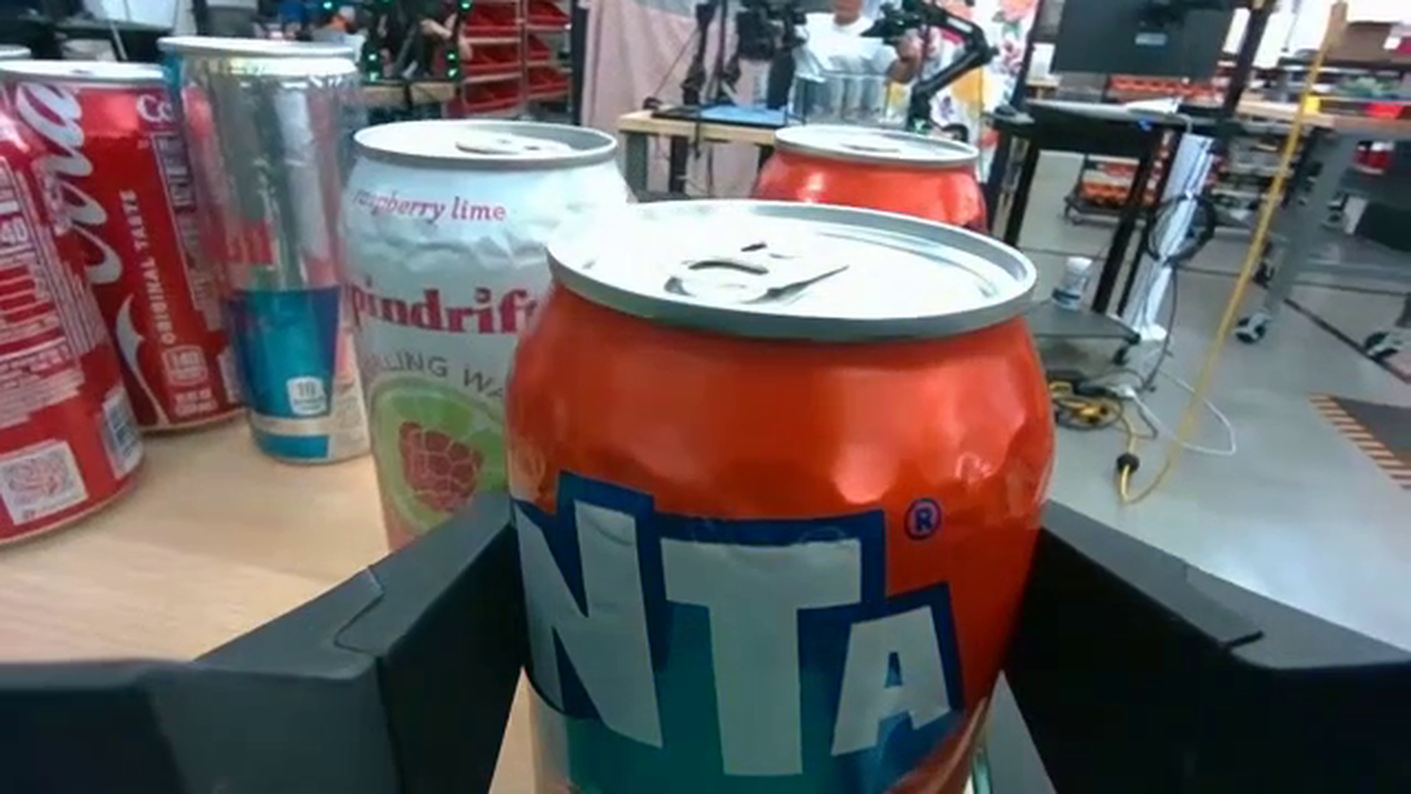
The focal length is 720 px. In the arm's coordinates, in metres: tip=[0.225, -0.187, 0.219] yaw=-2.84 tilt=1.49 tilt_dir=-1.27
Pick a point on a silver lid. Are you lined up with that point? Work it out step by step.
Silver lid: at (777, 248)
Where the gripper would land, going straight down: (770, 512)
Error right in the image ≈ -0.004 m
Error up in the image ≈ -0.011 m (as if seen from straight overhead; perspective puts the point's pixel above the landing spot)
Image right, in the arm's axes = (cos(yaw), sin(yaw)) = (cos(-2.84), sin(-2.84)) = (-0.955, -0.297)
Image up, in the arm's axes = (-sin(yaw), cos(yaw)) = (0.297, -0.955)
Move = error right × image right + error up × image up = -0.004 × (-0.955, -0.297) + (-0.011) × (0.297, -0.955) = (0.001, 0.012) m
New position = tip + move = (0.225, -0.187) + (0.001, 0.012) = (0.226, -0.175) m
Length of the move = √(0.001² + 0.012²) = 0.012 m
Lined up (within 0.02 m)? 0.012 < 0.02, so yes
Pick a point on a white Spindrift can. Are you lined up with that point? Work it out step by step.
White Spindrift can: at (459, 309)
Where the gripper would land, going straight down: (770, 512)
Error right in the image ≈ -0.058 m
Error up in the image ≈ 0.040 m
Image right, in the arm's axes = (cos(yaw), sin(yaw)) = (cos(-2.84), sin(-2.84)) = (-0.955, -0.297)
Image up, in the arm's axes = (-sin(yaw), cos(yaw)) = (0.297, -0.955)
Move = error right × image right + error up × image up = -0.058 × (-0.955, -0.297) + 0.040 × (0.297, -0.955) = (0.067, -0.021) m
New position = tip + move = (0.225, -0.187) + (0.067, -0.021) = (0.292, -0.208) m
Length of the move = √(0.067² + (-0.021)²) = 0.070 m
Lined up (within 0.02 m)? 0.070 ≥ 0.02, so no
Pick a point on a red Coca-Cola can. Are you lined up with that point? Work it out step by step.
Red Coca-Cola can: at (65, 287)
Where the gripper would land, going straight down: (770, 512)
Error right in the image ≈ -0.186 m
Error up in the image ≈ 0.098 m
Image right, in the arm's axes = (cos(yaw), sin(yaw)) = (cos(-2.84), sin(-2.84)) = (-0.955, -0.297)
Image up, in the arm's axes = (-sin(yaw), cos(yaw)) = (0.297, -0.955)
Move = error right × image right + error up × image up = -0.186 × (-0.955, -0.297) + 0.098 × (0.297, -0.955) = (0.207, -0.038) m
New position = tip + move = (0.225, -0.187) + (0.207, -0.038) = (0.432, -0.225) m
Length of the move = √(0.207² + (-0.038)²) = 0.210 m
Lined up (within 0.02 m)? 0.210 ≥ 0.02, so no
